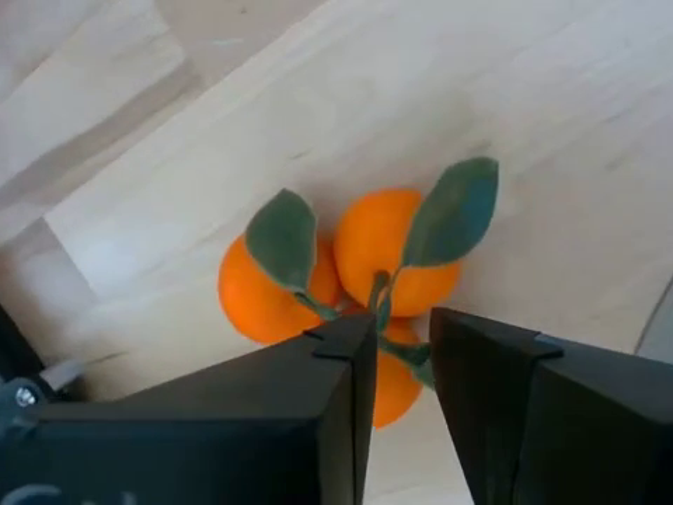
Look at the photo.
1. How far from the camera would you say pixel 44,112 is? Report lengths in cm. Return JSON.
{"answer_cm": 19.4}
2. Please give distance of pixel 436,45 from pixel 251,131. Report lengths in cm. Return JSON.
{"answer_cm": 7.2}
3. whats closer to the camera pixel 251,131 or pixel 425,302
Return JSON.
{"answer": "pixel 425,302"}
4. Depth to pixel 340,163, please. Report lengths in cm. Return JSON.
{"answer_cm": 16.5}
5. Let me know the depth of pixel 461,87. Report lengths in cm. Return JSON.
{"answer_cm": 14.6}
